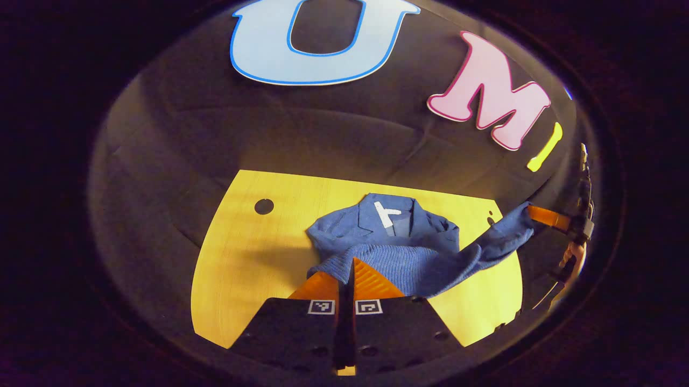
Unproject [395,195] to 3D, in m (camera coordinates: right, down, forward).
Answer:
(0.169, -0.007, 0.547)

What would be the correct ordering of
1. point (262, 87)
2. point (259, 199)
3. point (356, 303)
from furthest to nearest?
point (259, 199), point (262, 87), point (356, 303)

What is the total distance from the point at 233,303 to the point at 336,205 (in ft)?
1.428

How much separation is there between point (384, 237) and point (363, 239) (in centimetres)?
5.9

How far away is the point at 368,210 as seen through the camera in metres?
0.495

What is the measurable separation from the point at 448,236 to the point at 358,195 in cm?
32.9

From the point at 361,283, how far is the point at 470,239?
62.2 centimetres

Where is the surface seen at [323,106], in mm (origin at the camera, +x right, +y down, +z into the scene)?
(-38, -199, 287)

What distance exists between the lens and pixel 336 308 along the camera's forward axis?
7.2 cm

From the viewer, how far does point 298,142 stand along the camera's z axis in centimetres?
38.7

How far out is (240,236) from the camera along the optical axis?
405mm

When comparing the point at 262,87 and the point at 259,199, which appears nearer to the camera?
the point at 262,87

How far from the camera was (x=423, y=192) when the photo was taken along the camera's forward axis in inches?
23.81

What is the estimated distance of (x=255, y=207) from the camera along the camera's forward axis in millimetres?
470

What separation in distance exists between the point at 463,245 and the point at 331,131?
1.927ft

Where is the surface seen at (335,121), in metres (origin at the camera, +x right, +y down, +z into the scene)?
(-0.018, -0.181, 0.325)

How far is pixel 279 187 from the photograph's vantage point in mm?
522

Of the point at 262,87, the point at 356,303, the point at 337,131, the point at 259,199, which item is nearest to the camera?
the point at 356,303

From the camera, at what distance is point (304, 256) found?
0.404 meters

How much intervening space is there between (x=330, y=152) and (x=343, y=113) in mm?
142

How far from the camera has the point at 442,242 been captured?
1.442ft

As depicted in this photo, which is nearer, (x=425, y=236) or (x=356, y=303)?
(x=356, y=303)

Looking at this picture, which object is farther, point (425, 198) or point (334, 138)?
point (425, 198)
